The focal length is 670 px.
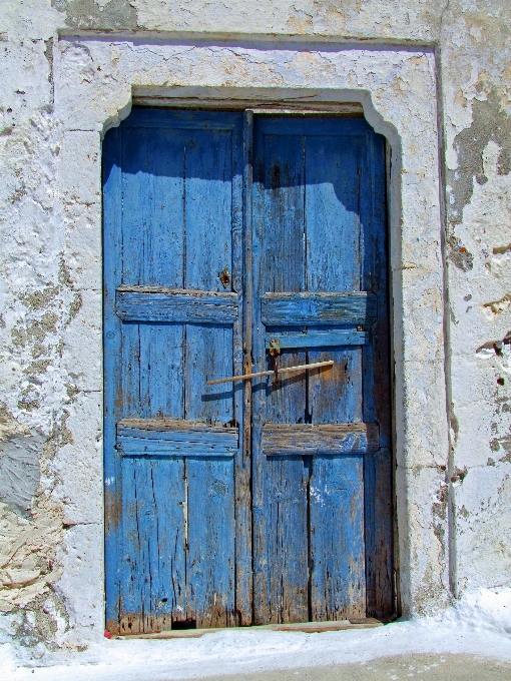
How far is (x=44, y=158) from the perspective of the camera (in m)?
2.73

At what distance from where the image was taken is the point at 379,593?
117 inches

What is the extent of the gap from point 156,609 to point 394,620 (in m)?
1.02

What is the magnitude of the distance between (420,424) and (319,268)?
80 centimetres

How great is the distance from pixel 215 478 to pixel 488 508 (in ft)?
3.83

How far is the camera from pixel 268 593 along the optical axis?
2939 millimetres

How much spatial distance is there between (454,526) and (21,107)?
2480 millimetres

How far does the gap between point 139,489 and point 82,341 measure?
677 millimetres

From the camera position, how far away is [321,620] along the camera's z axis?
2945 mm

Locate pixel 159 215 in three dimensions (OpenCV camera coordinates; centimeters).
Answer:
(-41, -54, 291)

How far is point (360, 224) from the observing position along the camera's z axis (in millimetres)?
3004

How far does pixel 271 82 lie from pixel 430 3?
793 millimetres

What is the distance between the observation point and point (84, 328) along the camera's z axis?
273 cm

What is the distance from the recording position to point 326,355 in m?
2.98

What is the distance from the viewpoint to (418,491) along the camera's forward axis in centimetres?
284

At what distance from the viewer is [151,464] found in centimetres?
287

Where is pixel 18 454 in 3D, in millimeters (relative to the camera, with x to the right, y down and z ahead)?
(-946, 454, 2686)

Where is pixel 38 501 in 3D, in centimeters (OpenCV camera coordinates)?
(-87, 64, 269)
